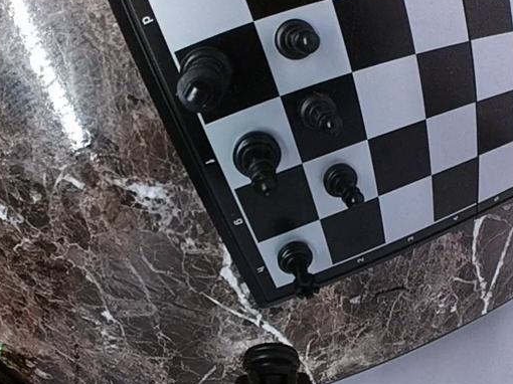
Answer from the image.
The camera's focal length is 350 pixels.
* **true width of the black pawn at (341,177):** 14 mm.
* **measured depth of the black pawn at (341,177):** 147 mm.
